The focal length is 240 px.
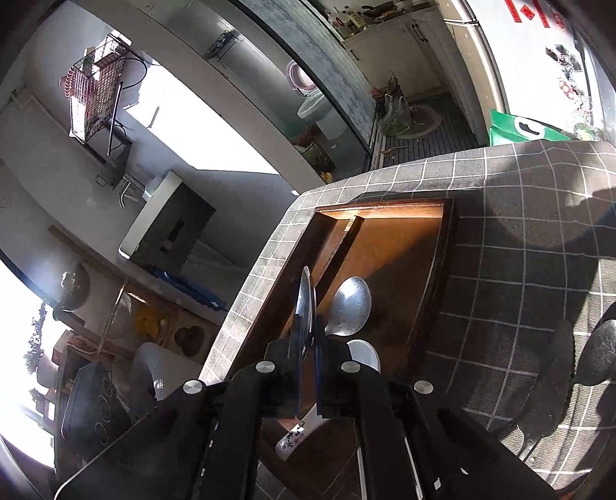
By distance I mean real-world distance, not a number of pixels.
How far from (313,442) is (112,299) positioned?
1.33m

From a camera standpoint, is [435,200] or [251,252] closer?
[435,200]

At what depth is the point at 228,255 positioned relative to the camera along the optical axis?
1.24 meters

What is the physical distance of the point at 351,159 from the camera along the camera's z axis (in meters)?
1.52

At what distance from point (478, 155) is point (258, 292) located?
34.8 cm

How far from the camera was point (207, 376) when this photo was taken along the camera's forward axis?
0.997ft

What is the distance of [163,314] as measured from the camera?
3.476 ft

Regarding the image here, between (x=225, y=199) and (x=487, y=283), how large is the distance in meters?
0.85

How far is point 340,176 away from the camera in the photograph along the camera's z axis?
4.870ft

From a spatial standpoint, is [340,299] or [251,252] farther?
[251,252]

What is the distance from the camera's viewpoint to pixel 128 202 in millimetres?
879

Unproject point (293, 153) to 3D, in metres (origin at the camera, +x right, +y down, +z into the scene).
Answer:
(-0.042, -0.331, 0.689)

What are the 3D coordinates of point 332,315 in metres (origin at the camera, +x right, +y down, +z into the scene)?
(0.023, 0.051, 0.209)

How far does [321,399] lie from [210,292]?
99.0 centimetres

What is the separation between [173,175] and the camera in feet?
2.48

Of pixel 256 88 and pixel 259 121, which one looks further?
pixel 256 88

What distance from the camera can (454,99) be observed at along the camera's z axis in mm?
1069

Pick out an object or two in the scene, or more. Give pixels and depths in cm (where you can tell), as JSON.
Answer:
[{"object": "tray", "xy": [447, 246], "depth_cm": 16.5}, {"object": "metal spoon", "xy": [305, 300]}]
